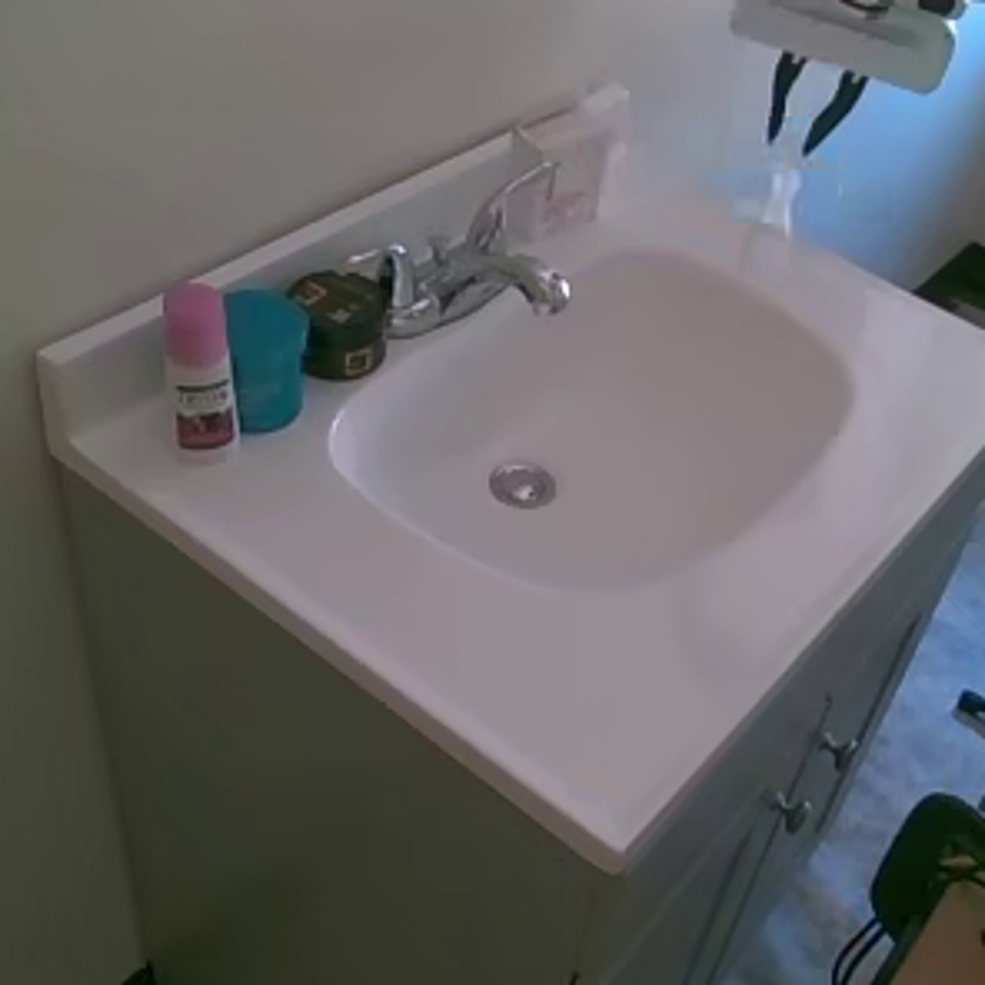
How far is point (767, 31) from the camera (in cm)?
113.7
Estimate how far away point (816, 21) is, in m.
1.124
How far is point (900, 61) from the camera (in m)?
1.138
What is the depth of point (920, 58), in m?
1.133
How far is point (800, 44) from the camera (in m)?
1.141
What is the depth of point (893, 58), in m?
1.137
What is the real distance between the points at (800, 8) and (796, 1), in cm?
0.7
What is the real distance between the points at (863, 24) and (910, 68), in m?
0.058
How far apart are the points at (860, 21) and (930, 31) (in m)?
0.059
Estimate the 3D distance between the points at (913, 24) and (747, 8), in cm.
14.1
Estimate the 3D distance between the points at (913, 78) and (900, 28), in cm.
4.8
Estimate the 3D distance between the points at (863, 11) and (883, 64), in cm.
6.0
